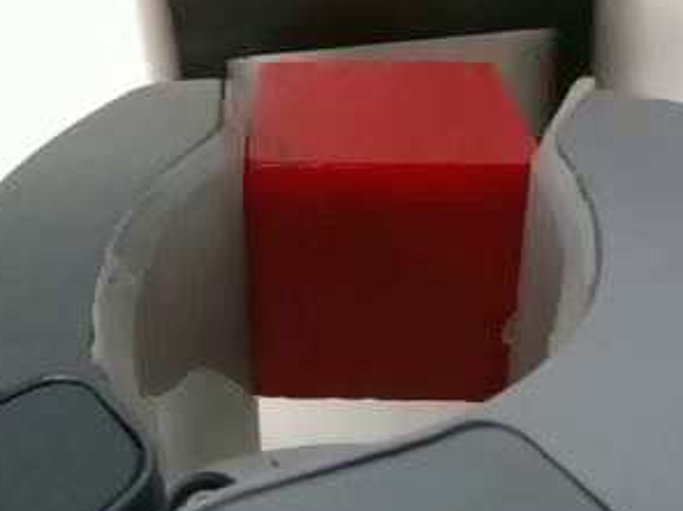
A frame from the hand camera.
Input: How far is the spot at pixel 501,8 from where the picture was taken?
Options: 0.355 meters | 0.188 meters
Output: 0.188 meters
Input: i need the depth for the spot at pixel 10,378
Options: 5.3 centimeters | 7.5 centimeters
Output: 7.5 centimeters
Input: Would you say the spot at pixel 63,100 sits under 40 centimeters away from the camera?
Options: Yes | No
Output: Yes
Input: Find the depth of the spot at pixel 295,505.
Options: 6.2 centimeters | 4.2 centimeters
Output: 6.2 centimeters
